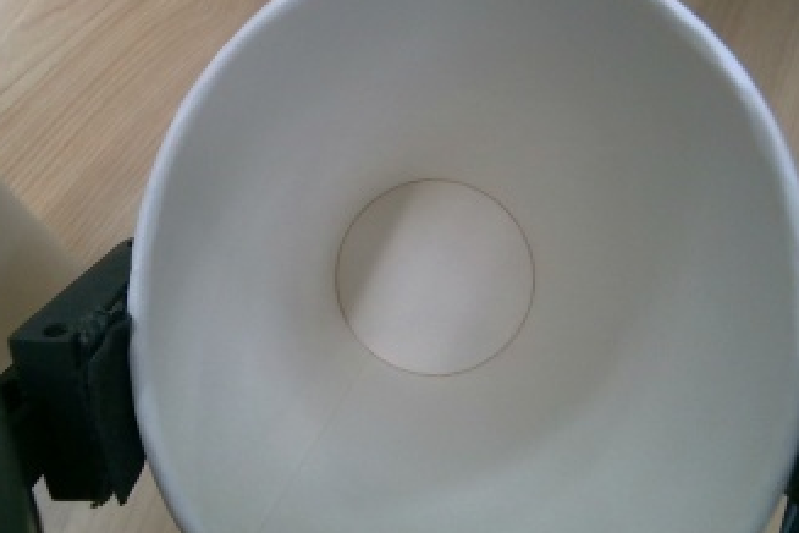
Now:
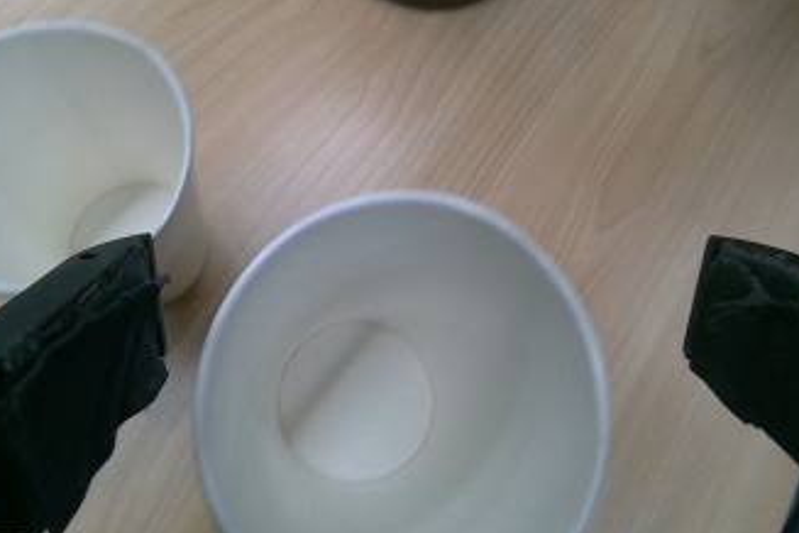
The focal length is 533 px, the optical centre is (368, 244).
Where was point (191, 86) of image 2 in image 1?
[55, 108]
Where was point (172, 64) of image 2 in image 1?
[29, 84]
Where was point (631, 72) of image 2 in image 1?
hidden
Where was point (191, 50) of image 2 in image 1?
[52, 63]
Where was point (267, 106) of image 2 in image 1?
[150, 121]
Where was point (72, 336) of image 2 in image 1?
on the gripper
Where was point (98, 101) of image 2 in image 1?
out of view
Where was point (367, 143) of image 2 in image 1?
hidden
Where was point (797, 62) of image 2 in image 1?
[750, 8]
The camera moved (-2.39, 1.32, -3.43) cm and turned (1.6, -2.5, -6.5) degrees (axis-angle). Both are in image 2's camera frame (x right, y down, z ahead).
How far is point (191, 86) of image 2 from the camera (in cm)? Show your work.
In image 1: (55, 108)
Lens distortion: small
Without the rotation = (55, 108) rotated by (-1.6, 2.5, 6.5) degrees = (103, 95)
Shift in x = 103 − 191 = -88 px
Pixels from centre = 103 − 368 = -265 px
Depth = (focal length × move right − pixels from centre × move ahead) ÷ shift = (533 × (-2.39) − (-265) × (-3.43)) ÷ (-88) = (-1273.87 − 908.95) ÷ (-88) = -2182.82 ÷ (-88) = 24.8 cm
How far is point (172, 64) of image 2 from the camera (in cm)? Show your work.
In image 1: (29, 84)
Lens distortion: small
Without the rotation = (29, 84) rotated by (-1.6, 2.5, 6.5) degrees = (82, 69)
Shift in x = 82 − 172 = -90 px
Pixels from centre = 82 − 368 = -286 px
Depth = (focal length × move right − pixels from centre × move ahead) ÷ shift = (533 × (-2.39) − (-286) × (-3.43)) ÷ (-90) = (-1273.87 − 980.98) ÷ (-90) = -2254.85 ÷ (-90) = 25.1 cm
